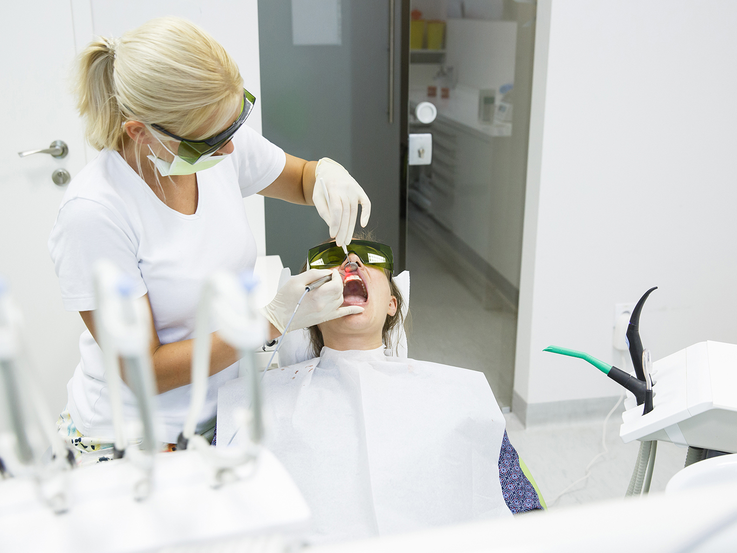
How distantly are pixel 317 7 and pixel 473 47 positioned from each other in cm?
59

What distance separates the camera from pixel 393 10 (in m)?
2.12

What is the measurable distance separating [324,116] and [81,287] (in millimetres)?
1309

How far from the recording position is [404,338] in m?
1.88

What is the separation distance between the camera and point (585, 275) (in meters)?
2.32

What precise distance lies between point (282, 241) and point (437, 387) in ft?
3.52

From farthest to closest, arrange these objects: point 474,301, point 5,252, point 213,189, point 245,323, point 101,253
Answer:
point 474,301 → point 5,252 → point 213,189 → point 101,253 → point 245,323

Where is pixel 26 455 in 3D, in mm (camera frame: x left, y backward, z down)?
(241, -418, 126)

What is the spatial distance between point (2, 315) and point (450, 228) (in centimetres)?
218

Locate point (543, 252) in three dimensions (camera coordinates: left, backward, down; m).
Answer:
(-0.67, -2.27, -0.09)

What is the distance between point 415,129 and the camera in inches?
89.4

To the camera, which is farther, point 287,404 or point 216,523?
point 287,404

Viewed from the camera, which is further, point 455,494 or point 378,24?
point 378,24

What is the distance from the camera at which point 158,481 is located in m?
0.46

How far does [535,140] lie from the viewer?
2.19m

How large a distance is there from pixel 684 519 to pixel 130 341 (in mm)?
392

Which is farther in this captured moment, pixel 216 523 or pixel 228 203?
pixel 228 203

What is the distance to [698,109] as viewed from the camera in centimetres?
221

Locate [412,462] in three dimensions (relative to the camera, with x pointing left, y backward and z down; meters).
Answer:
(-0.09, -1.26, 0.39)

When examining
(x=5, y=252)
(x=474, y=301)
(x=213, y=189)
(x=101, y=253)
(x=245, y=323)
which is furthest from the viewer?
(x=474, y=301)

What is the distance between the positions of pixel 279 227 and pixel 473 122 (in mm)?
859

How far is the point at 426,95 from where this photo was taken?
2237 mm

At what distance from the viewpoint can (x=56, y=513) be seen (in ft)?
1.44
